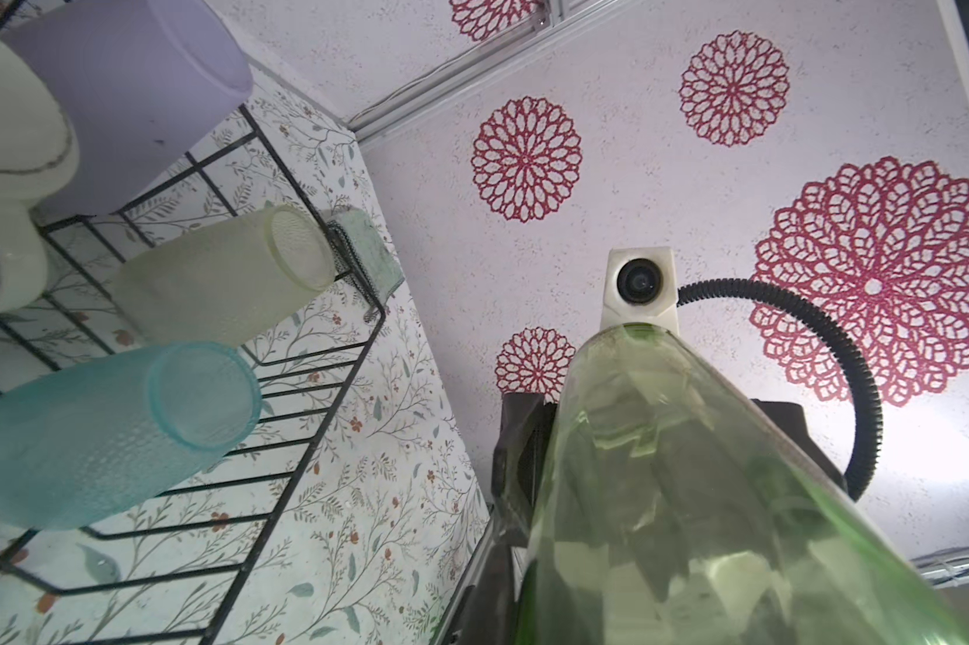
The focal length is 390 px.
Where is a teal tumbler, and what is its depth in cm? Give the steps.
Location: (114, 427)
Edge pixels: (96, 359), (146, 499)
Span in the image = √((146 − 96)² + (499 − 359)²) = 149 px
True span ≈ 6.7 cm
Depth = focal length × true span / span in the image = 390 × 6.7 / 149 = 17.5 cm
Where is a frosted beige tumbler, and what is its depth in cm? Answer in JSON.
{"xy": [227, 279], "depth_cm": 24.4}
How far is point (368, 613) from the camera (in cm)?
39.4
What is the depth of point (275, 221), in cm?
24.8
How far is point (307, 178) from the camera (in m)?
0.535
